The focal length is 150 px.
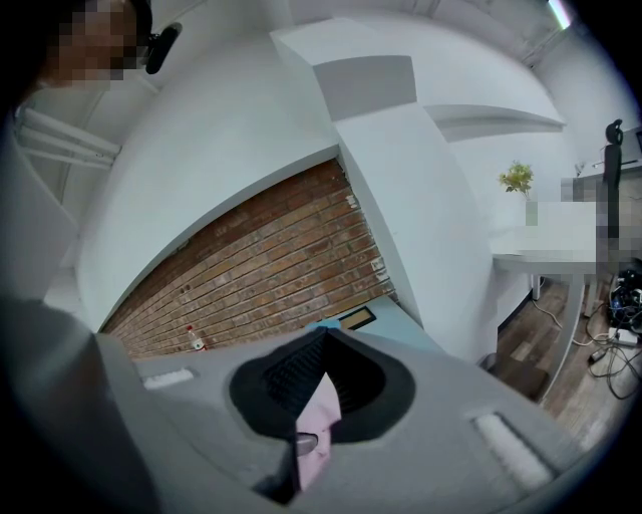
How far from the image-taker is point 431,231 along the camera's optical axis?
45.7 centimetres

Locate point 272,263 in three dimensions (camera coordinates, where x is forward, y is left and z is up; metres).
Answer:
(0.688, 0.243, -0.051)

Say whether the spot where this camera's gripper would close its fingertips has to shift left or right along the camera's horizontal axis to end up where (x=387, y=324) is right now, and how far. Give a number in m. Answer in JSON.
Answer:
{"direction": "right", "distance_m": 0.217}

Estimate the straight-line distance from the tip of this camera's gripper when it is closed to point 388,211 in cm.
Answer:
45.8

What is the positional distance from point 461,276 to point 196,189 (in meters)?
1.18

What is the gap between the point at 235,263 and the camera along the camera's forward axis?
69.6 cm

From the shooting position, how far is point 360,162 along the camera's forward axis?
459 mm

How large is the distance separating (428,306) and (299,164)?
2.415ft

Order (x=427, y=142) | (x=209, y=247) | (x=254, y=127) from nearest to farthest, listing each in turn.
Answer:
1. (x=427, y=142)
2. (x=254, y=127)
3. (x=209, y=247)

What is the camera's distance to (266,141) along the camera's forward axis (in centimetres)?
52.0

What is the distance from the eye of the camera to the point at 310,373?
0.268 ft

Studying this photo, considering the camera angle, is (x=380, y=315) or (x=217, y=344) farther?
(x=217, y=344)

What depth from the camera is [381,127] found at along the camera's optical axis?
0.44 meters

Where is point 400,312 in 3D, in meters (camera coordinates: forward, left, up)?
(0.481, -0.269, -0.212)

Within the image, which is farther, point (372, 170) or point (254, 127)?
point (254, 127)

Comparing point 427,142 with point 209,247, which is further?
point 209,247

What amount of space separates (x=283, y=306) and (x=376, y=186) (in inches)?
25.62

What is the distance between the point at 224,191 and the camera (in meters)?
0.54

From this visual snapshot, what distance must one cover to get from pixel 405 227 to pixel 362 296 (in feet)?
1.22

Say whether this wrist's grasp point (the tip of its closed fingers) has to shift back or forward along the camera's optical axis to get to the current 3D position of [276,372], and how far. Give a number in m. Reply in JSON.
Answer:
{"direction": "back", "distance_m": 0.050}

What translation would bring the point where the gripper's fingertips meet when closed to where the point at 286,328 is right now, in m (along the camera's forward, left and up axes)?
(0.597, 0.183, -0.330)

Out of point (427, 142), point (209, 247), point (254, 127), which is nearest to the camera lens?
point (427, 142)

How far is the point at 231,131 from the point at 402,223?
831mm

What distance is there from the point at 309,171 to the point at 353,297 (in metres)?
0.62

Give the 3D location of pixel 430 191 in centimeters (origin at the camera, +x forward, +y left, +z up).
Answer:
(44.7, -37.4, 21.6)

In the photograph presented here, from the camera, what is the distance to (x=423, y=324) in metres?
0.48

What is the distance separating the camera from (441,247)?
0.46m
